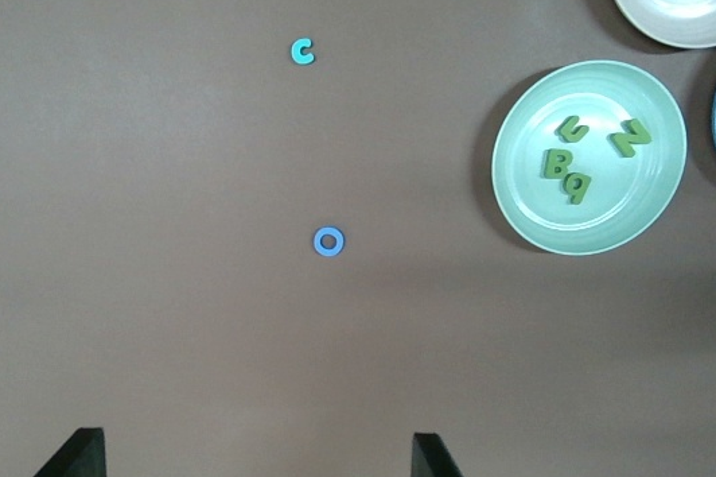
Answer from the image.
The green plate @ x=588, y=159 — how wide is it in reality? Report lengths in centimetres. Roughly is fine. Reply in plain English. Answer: The true width of the green plate @ x=588, y=159 is 20 cm.
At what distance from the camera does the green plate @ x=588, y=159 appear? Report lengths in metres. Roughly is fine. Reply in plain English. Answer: Looking through the camera, the green plate @ x=588, y=159 is about 0.55 m away.
